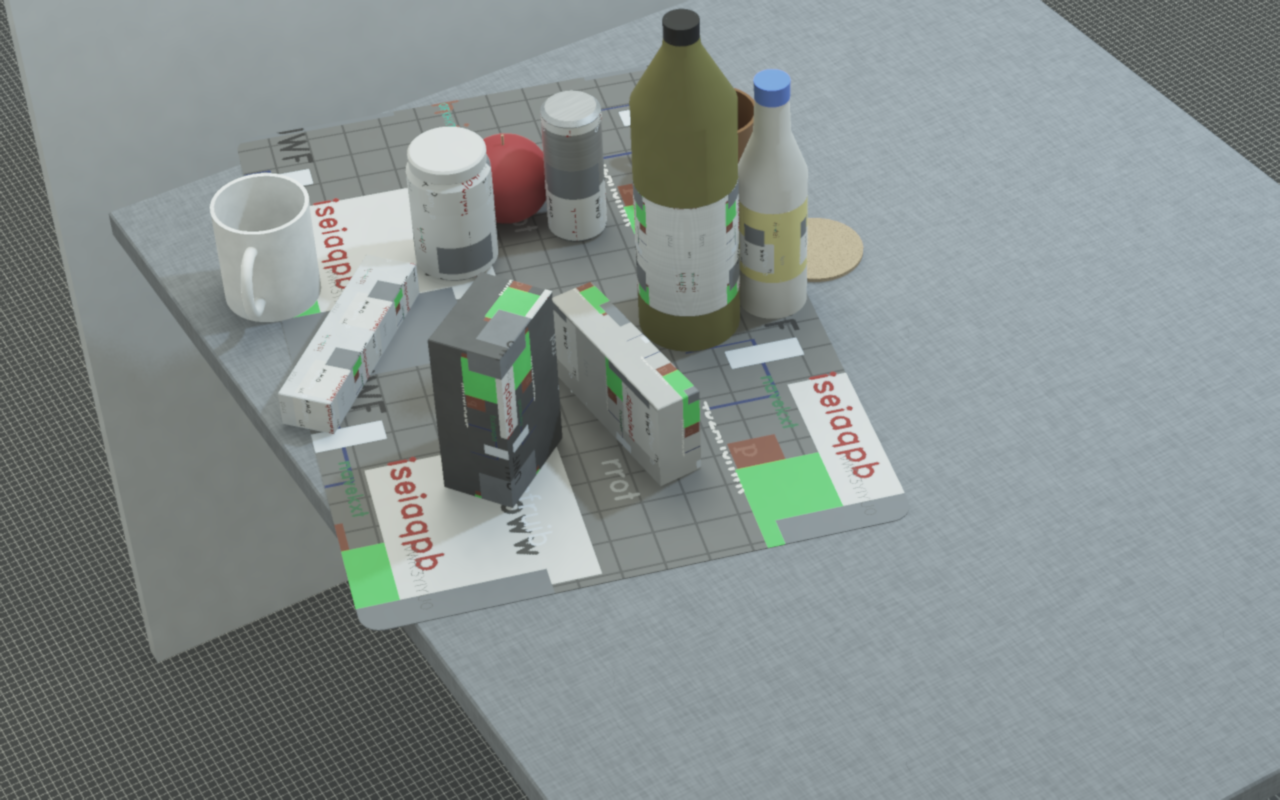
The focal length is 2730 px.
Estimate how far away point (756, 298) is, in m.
2.36
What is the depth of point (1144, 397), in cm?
227.7
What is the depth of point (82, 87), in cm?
259.6
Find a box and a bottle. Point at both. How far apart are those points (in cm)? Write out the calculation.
Box: pixel (627, 384), depth ~ 219.2 cm
Bottle: pixel (685, 193), depth ~ 222.4 cm
Offset across the image ~ 16.3 cm
Depth offset = 222.4 - 219.2 = 3.2 cm
Straight-line distance = sqrt(offset across the image**2 + depth offset**2) = sqrt(16.3**2 + 3.2**2) = 16.6 cm
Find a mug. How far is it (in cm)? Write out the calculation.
Pixel: (266, 247)
Opposite edges: (255, 174), (276, 320)
Span in the image = sqrt((276 - 255)**2 + (320 - 174)**2) = 148 px
Real span ~ 12.9 cm
Distance = focal length * real span / span in the image = 2730 * 12.9 / 148 = 238.0 cm
